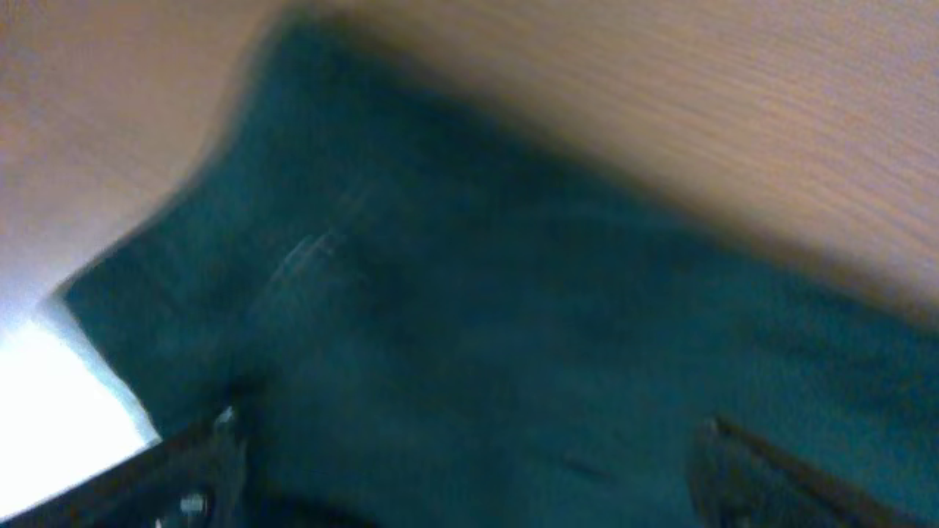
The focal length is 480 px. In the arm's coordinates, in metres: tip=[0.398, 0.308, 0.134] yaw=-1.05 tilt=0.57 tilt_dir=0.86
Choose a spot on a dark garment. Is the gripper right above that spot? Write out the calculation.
Dark garment: at (474, 332)
Going straight down, the gripper lands at: (529, 363)
Offset right in the picture ≈ -0.028 m
Offset up in the picture ≈ 0.015 m
Picture right, in the arm's axes = (cos(yaw), sin(yaw)) = (cos(-1.05), sin(-1.05)) = (0.498, -0.867)
Picture up, in the arm's axes = (-sin(yaw), cos(yaw)) = (0.867, 0.498)
Move = offset right * picture right + offset up * picture up = -0.028 * (0.498, -0.867) + 0.015 * (0.867, 0.498) = (-0.001, 0.032) m
Goal = tip + move = (0.398, 0.308) + (-0.001, 0.032) = (0.397, 0.340) m
Length of the move = sqrt((-0.001)^2 + 0.032^2) = 0.032 m
Lined up (within 0.02 m)? 0.032 >= 0.02, so no
